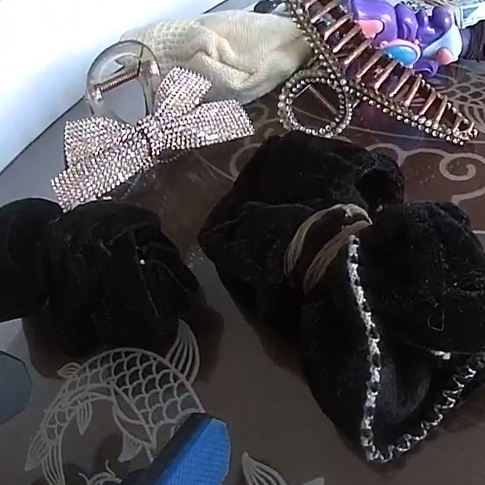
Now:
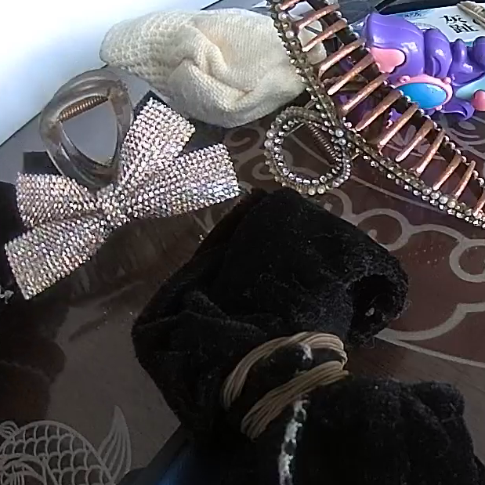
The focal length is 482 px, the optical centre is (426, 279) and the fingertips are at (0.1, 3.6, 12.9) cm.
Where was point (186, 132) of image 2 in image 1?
[208, 88]
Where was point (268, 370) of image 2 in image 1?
[322, 227]
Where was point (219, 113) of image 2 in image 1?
[230, 92]
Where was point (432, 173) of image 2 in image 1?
[416, 105]
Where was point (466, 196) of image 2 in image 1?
[445, 119]
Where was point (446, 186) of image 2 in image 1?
[429, 113]
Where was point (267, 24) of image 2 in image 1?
[263, 18]
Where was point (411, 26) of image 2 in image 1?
[384, 3]
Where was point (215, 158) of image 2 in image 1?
[236, 107]
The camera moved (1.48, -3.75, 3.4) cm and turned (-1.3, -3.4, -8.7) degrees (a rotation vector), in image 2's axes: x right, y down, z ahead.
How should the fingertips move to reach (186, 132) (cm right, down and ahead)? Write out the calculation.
Match in image 1: (208, 88)
Lens distortion: significant, but it mostly cancels in the depth
Without the rotation = (208, 88) rotated by (1.3, 3.4, 8.7) degrees = (271, 51)
Shift in x = 271 − 186 = 85 px
Pixels from centre = 271 − 426 = -155 px
Depth = (focal length × move right − pixels from centre × move ahead) ÷ shift = (482 × 1.48 − (-155) × 3.4) ÷ 85 = (713.36 − (-527)) ÷ 85 = 1240.36 ÷ 85 = 14.6 cm
Right of the camera ≈ -8.3 cm
Down from the camera ≈ -5.1 cm
Offset = (right, down, depth) − fingertips = (-8.3, -5.1, 14.6) − (0.1, 3.6, 12.9) = (-8.4, -8.7, 1.7) cm
Between the fingers? no
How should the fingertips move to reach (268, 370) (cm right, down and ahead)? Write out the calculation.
Match in image 1: (322, 227)
Lens distortion: small
Without the rotation = (322, 227) rotated by (1.3, 3.4, 8.7) degrees = (361, 204)
Shift in y = 204 − 370 = -166 px
Pixels from centre = 204 − 279 = -75 px
Depth = (focal length × move down − pixels from centre × move ahead) ÷ shift = (482 × (-3.75) − (-75) × 3.4) ÷ (-166) = (-1807.5 − (-255)) ÷ (-166) = -1552.5 ÷ (-166) = 9.4 cm
Right of the camera ≈ -3.2 cm
Down from the camera ≈ 1.9 cm
Offset = (right, down, depth) − fingertips = (-3.2, 1.9, 9.4) − (0.1, 3.6, 12.9) = (-3.3, -1.7, -3.5) cm
Between the fingers? no
